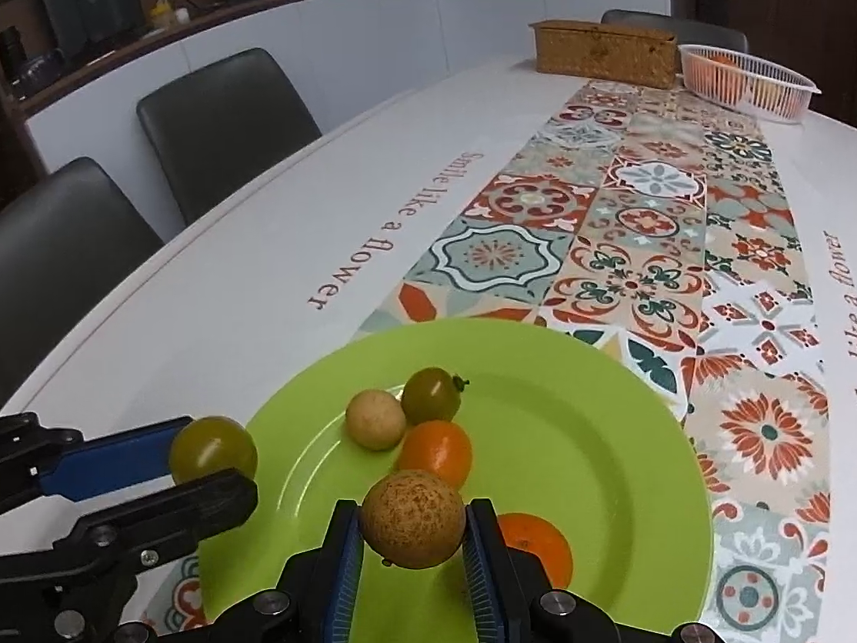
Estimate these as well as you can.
<question>Using the wrist camera's axes, express the position of the green plate at (574,444) relative to the brown speckled fruit at (411,513) as left/right, up/down and forward/back distances.
Options: left: 7.3 centimetres, up: 0.2 centimetres, forward: 10.2 centimetres | right: 7.3 centimetres, up: 0.2 centimetres, forward: 10.2 centimetres</question>
<answer>right: 7.3 centimetres, up: 0.2 centimetres, forward: 10.2 centimetres</answer>
<question>In the robot's view, is the brown speckled fruit at (411,513) wider than 5.6 centimetres?
Options: No | Yes</question>
<answer>No</answer>
